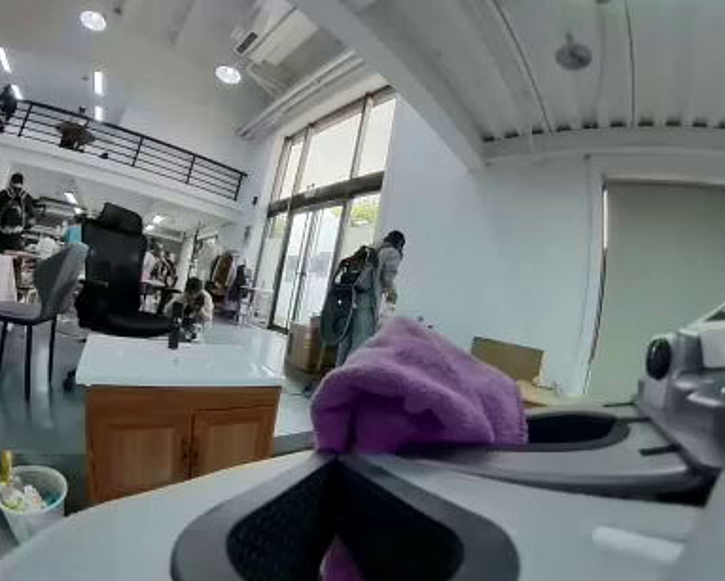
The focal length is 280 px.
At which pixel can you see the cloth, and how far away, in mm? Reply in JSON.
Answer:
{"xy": [415, 390], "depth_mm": 99}

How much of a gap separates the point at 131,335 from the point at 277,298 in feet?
12.938

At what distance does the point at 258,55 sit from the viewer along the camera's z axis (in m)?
4.278

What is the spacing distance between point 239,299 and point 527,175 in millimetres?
4928

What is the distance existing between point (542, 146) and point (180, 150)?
626.6 centimetres

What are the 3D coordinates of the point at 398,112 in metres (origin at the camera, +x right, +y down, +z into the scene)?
(0.524, -2.452, 3.653)

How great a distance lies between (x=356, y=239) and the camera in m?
4.183

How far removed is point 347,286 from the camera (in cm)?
208.5

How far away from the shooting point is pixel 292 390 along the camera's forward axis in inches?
89.66

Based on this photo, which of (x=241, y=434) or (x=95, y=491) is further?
(x=241, y=434)

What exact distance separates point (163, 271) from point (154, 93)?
416.2cm

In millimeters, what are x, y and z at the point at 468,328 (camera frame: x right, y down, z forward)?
(1006, 349, 2639)

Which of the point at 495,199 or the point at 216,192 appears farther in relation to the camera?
the point at 216,192

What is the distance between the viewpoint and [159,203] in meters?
5.063

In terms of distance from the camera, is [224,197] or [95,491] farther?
[224,197]

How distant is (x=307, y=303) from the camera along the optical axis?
4627mm

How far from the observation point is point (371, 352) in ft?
0.376

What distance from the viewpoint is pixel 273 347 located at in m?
3.703
